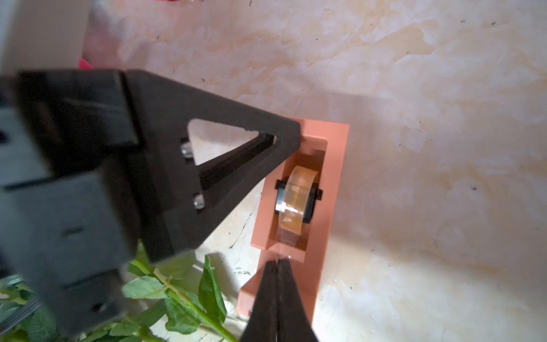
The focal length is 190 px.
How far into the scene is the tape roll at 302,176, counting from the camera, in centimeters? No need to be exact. 11 cm
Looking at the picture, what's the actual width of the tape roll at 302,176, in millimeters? 14 mm
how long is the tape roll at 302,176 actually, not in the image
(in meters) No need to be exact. 0.05 m
